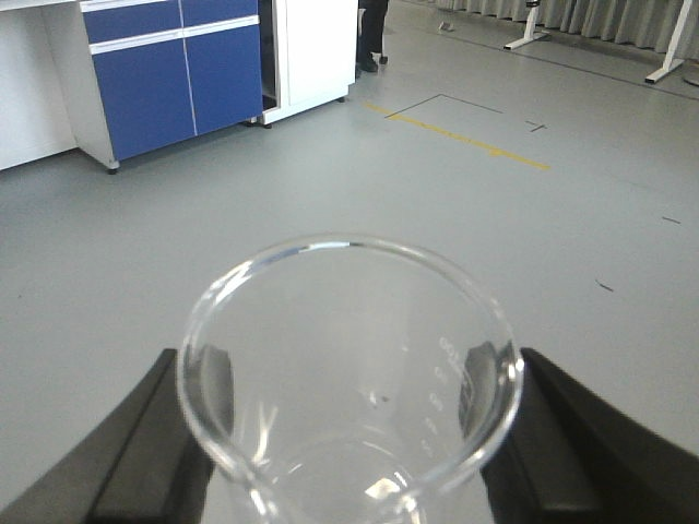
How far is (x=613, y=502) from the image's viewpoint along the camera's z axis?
82mm

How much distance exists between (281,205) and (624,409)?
1338mm

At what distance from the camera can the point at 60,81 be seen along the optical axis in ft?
7.268

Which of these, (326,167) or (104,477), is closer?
(104,477)

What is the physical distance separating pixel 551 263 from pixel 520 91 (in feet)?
5.876

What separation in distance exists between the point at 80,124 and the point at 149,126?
0.303 metres

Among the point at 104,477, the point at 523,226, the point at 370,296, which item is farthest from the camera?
the point at 523,226

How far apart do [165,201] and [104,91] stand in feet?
1.489

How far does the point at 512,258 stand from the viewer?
1.896 metres

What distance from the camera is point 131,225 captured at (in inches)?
77.47

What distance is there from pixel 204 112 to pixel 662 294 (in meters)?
1.915

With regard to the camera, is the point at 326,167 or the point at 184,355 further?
the point at 326,167

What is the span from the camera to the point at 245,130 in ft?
8.847

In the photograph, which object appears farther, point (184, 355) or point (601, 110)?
point (601, 110)

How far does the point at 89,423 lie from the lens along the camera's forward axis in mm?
1293

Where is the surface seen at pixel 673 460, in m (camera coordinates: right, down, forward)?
(0.049, 0.032, 0.082)

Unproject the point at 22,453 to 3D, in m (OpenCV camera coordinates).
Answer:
(-0.727, 0.469, 1.223)

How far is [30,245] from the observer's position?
6.064ft

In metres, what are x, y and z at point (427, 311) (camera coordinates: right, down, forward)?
(0.022, 0.019, 0.150)

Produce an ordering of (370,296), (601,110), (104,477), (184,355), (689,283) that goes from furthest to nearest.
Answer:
(601,110) → (689,283) → (370,296) → (184,355) → (104,477)

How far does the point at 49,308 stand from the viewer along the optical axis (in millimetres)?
1604

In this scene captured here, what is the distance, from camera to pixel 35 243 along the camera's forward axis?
6.087 feet

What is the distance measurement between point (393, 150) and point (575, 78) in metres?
1.720
